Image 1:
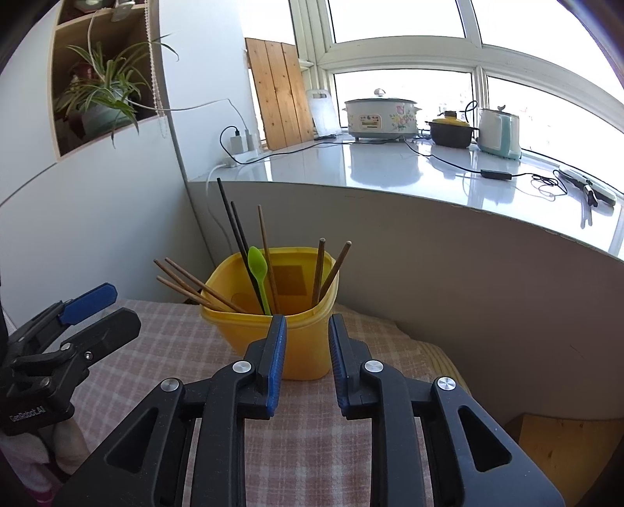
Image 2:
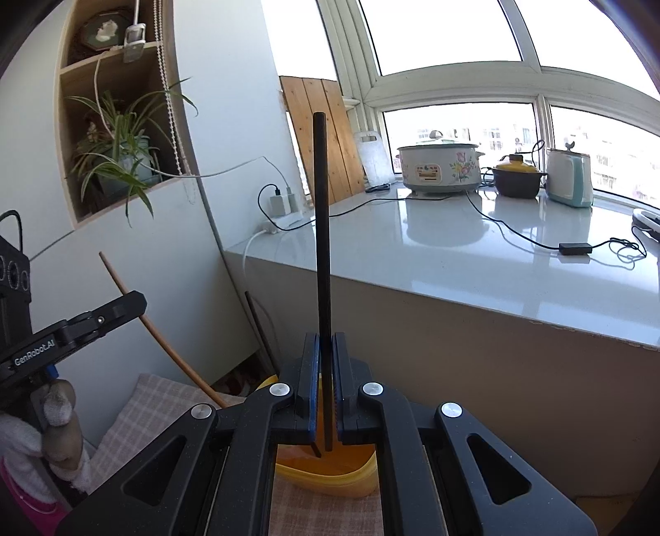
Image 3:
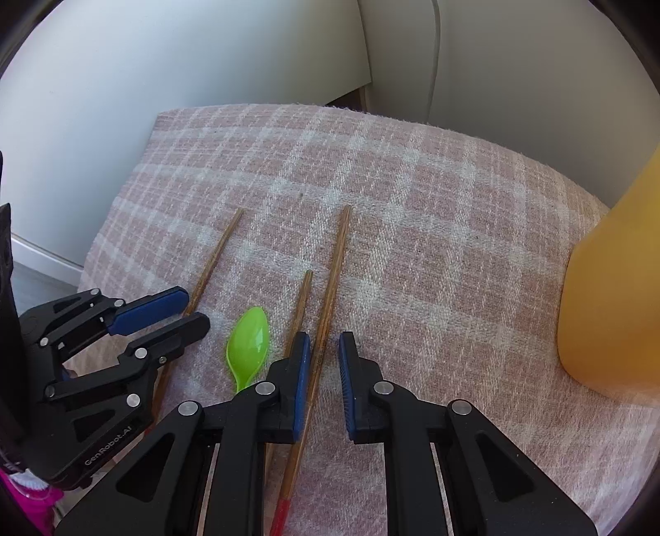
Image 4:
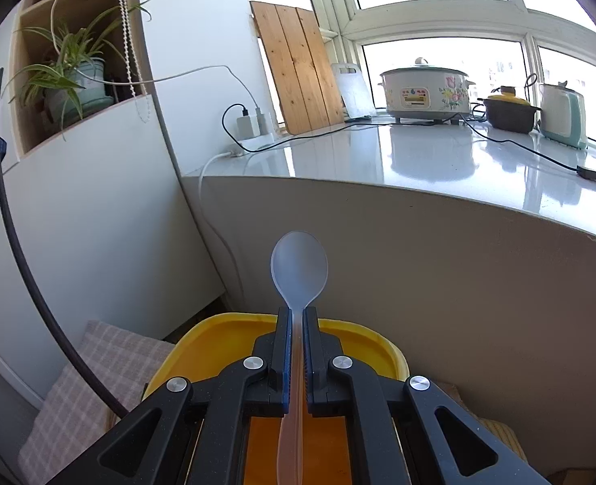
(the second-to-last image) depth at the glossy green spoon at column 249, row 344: 12.4 centimetres.
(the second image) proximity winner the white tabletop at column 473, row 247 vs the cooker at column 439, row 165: The white tabletop.
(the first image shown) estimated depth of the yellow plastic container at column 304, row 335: 21.2 centimetres.
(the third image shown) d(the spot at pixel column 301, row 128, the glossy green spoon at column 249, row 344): 15.6 centimetres.
